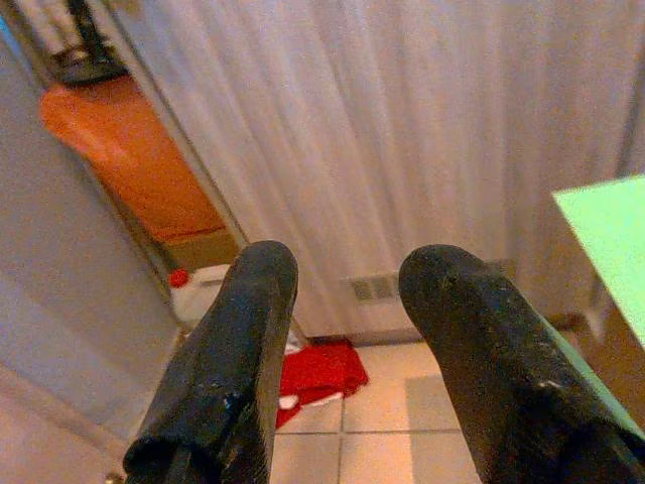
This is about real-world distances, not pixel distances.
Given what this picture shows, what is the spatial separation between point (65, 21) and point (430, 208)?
68.5 cm

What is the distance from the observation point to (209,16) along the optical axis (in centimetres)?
44.2

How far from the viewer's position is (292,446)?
2.628 ft

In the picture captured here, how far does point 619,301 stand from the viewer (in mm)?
262

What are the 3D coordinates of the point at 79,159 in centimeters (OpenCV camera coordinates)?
(-45.9, -14.7, 77.2)

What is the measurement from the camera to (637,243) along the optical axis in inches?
11.44

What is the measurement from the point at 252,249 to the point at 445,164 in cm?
47.1

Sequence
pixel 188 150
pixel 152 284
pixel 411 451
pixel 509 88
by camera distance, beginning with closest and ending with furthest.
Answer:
pixel 509 88 < pixel 188 150 < pixel 411 451 < pixel 152 284

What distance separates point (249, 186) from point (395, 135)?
0.226 meters

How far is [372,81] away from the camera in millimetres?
465

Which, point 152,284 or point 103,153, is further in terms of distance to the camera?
point 152,284

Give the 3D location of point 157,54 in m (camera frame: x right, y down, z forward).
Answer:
(-0.192, -0.215, 0.479)

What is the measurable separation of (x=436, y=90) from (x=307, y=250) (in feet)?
1.085

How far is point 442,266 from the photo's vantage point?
8.6 cm

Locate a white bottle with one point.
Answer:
[203,293]

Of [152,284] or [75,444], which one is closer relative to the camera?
[75,444]

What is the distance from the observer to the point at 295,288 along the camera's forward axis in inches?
4.23

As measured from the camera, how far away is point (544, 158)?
0.498 meters
